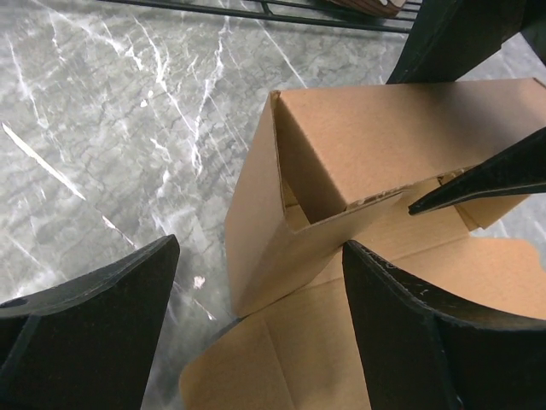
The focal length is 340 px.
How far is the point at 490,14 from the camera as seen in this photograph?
0.125 meters

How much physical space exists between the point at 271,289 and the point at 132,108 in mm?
145

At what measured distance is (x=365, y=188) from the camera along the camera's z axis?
100mm

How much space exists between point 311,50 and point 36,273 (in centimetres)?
26.0

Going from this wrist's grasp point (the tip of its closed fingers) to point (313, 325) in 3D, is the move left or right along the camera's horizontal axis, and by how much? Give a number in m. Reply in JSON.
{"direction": "right", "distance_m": 0.028}

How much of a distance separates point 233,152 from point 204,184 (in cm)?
3.2

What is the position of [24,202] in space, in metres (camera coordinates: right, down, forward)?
(-0.125, -0.003, 0.167)

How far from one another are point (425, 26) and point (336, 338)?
0.149 metres

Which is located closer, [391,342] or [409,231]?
[391,342]

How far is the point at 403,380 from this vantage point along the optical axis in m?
0.082

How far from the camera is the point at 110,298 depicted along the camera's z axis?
9.1 cm

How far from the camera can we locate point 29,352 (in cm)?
6.1

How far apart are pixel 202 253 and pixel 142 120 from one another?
0.311 ft

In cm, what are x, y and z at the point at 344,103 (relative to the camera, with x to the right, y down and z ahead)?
(2.6, -3.7, 12.1)

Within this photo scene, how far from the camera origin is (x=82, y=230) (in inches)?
6.64

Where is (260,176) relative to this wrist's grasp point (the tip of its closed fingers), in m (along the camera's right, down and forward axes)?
(0.002, -0.029, -0.026)

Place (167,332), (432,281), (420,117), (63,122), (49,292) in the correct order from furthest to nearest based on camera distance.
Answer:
(432,281) > (63,122) > (167,332) > (420,117) > (49,292)

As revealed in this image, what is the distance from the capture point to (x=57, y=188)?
175 mm

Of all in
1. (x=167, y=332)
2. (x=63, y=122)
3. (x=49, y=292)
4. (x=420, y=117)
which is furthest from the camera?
(x=63, y=122)

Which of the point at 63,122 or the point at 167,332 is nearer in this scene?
the point at 167,332

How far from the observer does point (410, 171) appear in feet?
0.358

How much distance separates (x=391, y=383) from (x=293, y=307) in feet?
0.294

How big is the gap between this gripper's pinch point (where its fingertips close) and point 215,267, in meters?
0.042

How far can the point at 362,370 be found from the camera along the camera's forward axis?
172 mm

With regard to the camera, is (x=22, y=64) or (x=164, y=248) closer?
(x=164, y=248)

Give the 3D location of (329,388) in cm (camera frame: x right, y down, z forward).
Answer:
(2.9, 8.9, 16.4)

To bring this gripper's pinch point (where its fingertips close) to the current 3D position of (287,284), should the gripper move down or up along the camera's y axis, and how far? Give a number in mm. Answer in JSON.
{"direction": "down", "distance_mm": 19}
